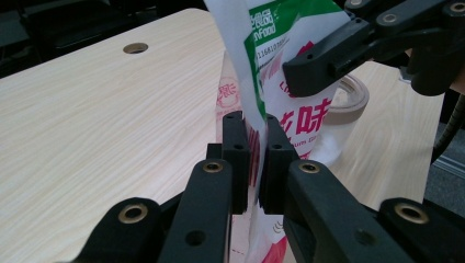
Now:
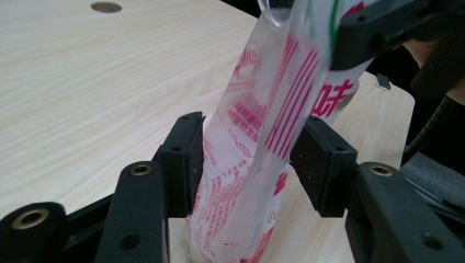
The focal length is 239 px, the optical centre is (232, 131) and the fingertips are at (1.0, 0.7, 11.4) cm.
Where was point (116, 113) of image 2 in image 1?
[157, 146]
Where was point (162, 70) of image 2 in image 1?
[190, 100]
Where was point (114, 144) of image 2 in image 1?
[159, 174]
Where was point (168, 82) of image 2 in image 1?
[196, 110]
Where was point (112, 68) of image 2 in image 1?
[148, 105]
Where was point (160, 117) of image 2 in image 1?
[194, 145]
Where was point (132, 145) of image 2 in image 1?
[173, 173]
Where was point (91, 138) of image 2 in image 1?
[141, 171]
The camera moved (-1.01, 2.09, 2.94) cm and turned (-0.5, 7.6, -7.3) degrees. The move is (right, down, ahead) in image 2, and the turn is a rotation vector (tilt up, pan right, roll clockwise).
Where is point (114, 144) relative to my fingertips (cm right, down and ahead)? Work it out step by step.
Match in image 1: (159, 174)
Lens distortion: small
With the camera's turn undone = (159, 174) rotated by (0.5, -7.6, 7.3) degrees = (118, 162)
Parallax in y = 162 - 144 = 18 px
Pixels from centre = 162 - 131 = 31 px
Depth = (focal length × move down - pixels from centre × move ahead) / parallax = (239 × 2.09 - 31 × 2.94) / 18 = (499.51 - 91.14) / 18 = 408.37 / 18 = 22.7 cm
Right of the camera = (x - centre x) × depth / focal length = (114 - 232) × 22.7 / 239 = -11.2 cm
Down from the camera = (y - centre y) × depth / focal length = (144 - 131) × 22.7 / 239 = 1.2 cm
From the fingertips = (right, down, depth) - fingertips = (-11.2, 1.2, 22.7) - (1.0, 0.7, 11.4) = (-12.2, 0.5, 11.3) cm
Between the fingers? no
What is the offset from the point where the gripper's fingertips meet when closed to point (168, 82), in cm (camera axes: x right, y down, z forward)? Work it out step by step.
Match in image 1: (196, 110)
Lens distortion: small
With the camera's turn undone = (196, 110) rotated by (0.5, -7.6, 7.3) degrees = (166, 101)
Parallax in y = 101 - 82 = 19 px
Pixels from centre = 101 - 131 = -30 px
Depth = (focal length × move down - pixels from centre × move ahead) / parallax = (239 × 2.09 - (-30) × 2.94) / 19 = (499.51 - (-88.2)) / 19 = 587.71 / 19 = 30.9 cm
Right of the camera = (x - centre x) × depth / focal length = (168 - 232) × 30.9 / 239 = -8.3 cm
Down from the camera = (y - centre y) × depth / focal length = (82 - 131) × 30.9 / 239 = -6.3 cm
From the fingertips = (right, down, depth) - fingertips = (-8.3, -6.3, 30.9) - (1.0, 0.7, 11.4) = (-9.3, -7.0, 19.5) cm
Between the fingers? no
